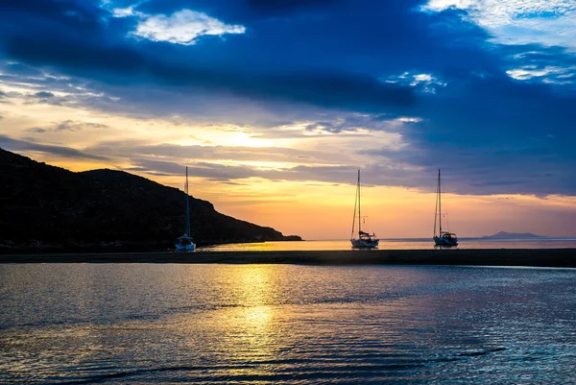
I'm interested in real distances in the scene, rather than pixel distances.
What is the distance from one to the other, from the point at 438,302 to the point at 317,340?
14.7 m

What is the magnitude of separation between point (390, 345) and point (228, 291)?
23782 millimetres

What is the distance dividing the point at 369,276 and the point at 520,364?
38954mm

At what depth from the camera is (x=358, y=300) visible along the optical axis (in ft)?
111

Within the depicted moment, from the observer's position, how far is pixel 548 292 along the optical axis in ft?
123

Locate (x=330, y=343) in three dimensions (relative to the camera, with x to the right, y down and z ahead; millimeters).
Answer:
(1620, 5714, 19422)

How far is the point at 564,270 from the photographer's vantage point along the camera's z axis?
2448 inches

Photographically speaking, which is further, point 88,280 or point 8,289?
point 88,280

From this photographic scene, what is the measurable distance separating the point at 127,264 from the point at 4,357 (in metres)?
64.1

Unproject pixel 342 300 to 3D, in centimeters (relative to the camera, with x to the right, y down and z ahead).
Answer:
(352, 704, 3325)

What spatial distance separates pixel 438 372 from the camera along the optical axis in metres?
15.1

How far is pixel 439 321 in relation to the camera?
24828 mm

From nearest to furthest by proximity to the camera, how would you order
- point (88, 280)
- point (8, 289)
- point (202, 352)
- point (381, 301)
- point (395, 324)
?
point (202, 352) → point (395, 324) → point (381, 301) → point (8, 289) → point (88, 280)

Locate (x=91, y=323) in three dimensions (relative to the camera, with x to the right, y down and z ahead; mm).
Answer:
(-9635, 6408, 25141)

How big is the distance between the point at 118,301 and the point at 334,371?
22.3 meters

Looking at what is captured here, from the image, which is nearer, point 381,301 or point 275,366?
point 275,366

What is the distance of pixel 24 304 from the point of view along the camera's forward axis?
3180 cm

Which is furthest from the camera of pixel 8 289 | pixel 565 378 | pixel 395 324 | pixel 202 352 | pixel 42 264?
pixel 42 264

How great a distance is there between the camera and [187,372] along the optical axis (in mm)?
15414

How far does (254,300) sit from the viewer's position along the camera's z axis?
34.8 m

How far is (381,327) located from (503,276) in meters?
37.3

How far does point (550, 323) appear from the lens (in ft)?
77.9

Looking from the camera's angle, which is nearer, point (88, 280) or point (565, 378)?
point (565, 378)
